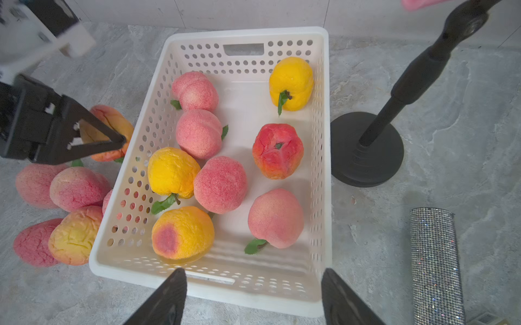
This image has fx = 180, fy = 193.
### Scanning this photo from bottom to top, which of the glittery cylinder at (437, 281) or the orange-pink peach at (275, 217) do you reach last?
[A] the orange-pink peach
[B] the glittery cylinder
[A]

### Relative to the gripper in the camera image, which side does the glittery cylinder at (437, 281) occupy, left or right?
[A] left
[B] right
[B]

### If the image were rotated by 180 degrees, would the orange-pink peach lie to the right or left of the glittery cylinder at (437, 281)?
[A] left
[B] right
[B]

### Viewed upside down, would the glittery cylinder at (437, 281) look higher in the photo than the orange-pink peach?
[A] yes
[B] no
[A]

### If this photo were mirrored left to right, would the part of the black stand at (366, 140) end up on the left half?
[A] yes
[B] no
[A]

